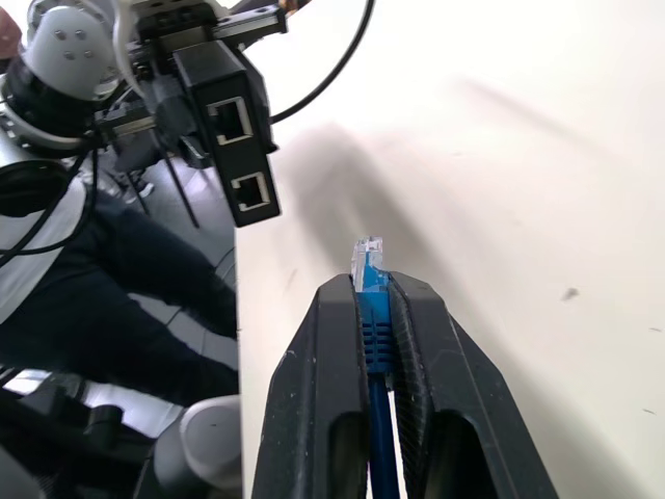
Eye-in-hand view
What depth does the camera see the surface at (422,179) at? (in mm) Roughly 259 millimeters.
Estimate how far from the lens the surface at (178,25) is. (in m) The depth is 0.178 meters.
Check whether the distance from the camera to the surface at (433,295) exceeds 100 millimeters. Nope
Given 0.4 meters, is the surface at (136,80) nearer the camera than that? Yep
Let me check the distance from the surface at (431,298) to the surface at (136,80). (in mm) It comes to 179 millimeters.
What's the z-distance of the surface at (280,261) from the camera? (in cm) It's 28.1 centimeters away.
